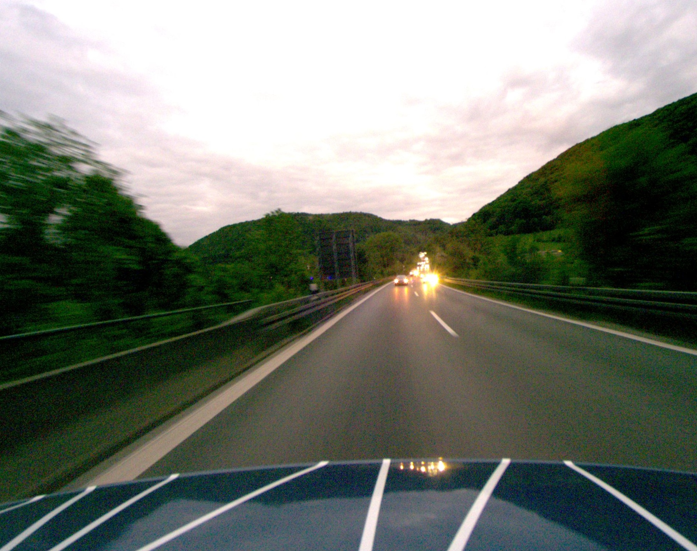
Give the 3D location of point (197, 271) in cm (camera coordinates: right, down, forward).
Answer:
(-1027, -25, 2568)

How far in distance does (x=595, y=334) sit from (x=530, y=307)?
6.89 m

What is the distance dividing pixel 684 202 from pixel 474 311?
28.6ft

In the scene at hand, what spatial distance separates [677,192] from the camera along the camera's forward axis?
11.2 meters

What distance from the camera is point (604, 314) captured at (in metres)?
9.44

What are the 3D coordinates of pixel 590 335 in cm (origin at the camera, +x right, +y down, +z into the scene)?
(644, 161, 874)

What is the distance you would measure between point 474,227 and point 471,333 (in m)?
68.3

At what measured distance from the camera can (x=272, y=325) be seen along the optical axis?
833 centimetres

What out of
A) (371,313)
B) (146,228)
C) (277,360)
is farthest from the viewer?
(146,228)

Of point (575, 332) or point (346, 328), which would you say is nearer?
point (575, 332)

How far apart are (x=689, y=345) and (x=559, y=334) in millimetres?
2807

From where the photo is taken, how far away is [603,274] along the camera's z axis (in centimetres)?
1286

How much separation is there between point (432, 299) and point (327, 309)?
11322mm

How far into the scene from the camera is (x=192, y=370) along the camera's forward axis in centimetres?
515

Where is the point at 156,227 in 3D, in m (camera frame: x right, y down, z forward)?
(-19.14, -4.76, 38.17)

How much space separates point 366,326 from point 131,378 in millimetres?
8524

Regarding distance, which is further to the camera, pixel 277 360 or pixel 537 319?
pixel 537 319

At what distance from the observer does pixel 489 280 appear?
32190 mm

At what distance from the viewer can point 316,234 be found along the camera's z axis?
1643 inches

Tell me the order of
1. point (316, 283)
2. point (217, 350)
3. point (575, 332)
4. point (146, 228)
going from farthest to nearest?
1. point (316, 283)
2. point (146, 228)
3. point (575, 332)
4. point (217, 350)

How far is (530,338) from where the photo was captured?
8862 mm

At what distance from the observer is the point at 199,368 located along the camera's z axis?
5.33 meters

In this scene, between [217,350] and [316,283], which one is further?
[316,283]
